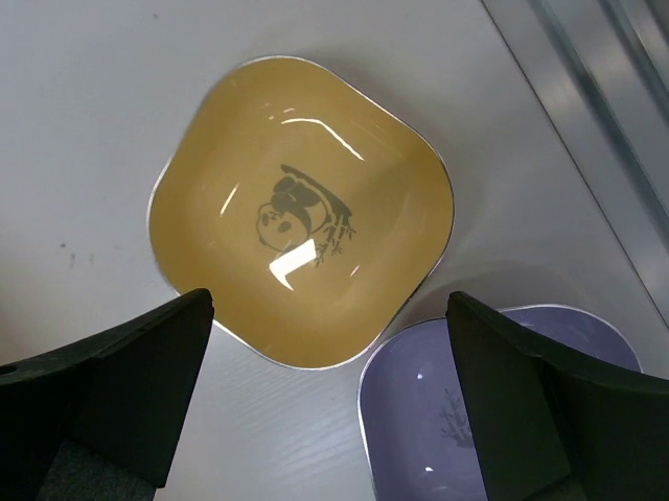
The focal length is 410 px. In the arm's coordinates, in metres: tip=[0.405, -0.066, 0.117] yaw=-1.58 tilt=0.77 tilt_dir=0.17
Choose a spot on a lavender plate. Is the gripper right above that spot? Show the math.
Lavender plate: pixel (416, 433)
Going straight down, the gripper lands at: (362, 261)
Gap right in the image ~ 0.034 m
Gap up in the image ~ -0.109 m
Image right, in the arm's axes = (cos(yaw), sin(yaw)) = (cos(-1.58), sin(-1.58)) = (-0.009, -1.000)
Image up, in the arm's axes = (-sin(yaw), cos(yaw)) = (1.000, -0.009)
Move = gap right * image right + gap up * image up = 0.034 * (-0.009, -1.000) + (-0.109) * (1.000, -0.009) = (-0.109, -0.033) m
Goal = tip + move = (0.405, -0.066) + (-0.109, -0.033) = (0.296, -0.099) m
Distance to move = sqrt((-0.109)**2 + (-0.033)**2) = 0.114 m
Lined up (within 0.02 m)? 0.114 >= 0.02, so no
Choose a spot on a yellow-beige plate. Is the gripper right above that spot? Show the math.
Yellow-beige plate: pixel (303, 204)
Going straight down, the gripper lands at: (362, 261)
Gap right in the image ~ -0.034 m
Gap up in the image ~ 0.033 m
Image right, in the arm's axes = (cos(yaw), sin(yaw)) = (cos(-1.58), sin(-1.58)) = (-0.009, -1.000)
Image up, in the arm's axes = (-sin(yaw), cos(yaw)) = (1.000, -0.009)
Move = gap right * image right + gap up * image up = -0.034 * (-0.009, -1.000) + 0.033 * (1.000, -0.009) = (0.033, 0.034) m
Goal = tip + move = (0.405, -0.066) + (0.033, 0.034) = (0.438, -0.032) m
Distance to move = sqrt(0.033**2 + 0.034**2) = 0.047 m
Lined up (within 0.02 m)? 0.047 >= 0.02, so no
